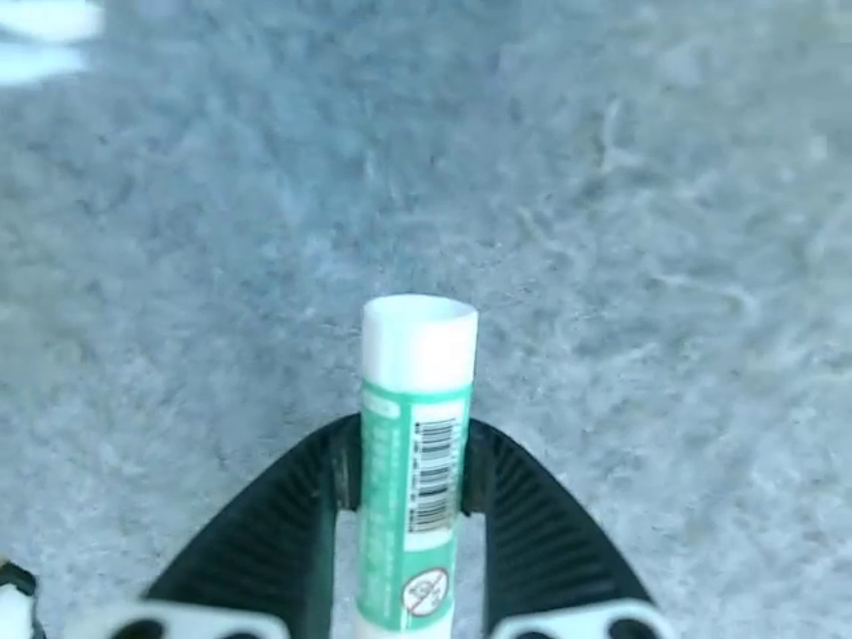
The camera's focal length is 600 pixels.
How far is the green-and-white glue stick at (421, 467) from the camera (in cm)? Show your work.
Real size ≈ 1.9 cm
Edge pixels: (363, 466), (460, 468)
Size in pixels = √((460 − 363)² + (468 − 466)²) = 97 px
Distance from the camera = focal length × real size / size in pixels = 600 × 1.9 / 97 = 11.8 cm
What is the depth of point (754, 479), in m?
0.182
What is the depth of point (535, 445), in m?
0.179
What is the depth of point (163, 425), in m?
0.179
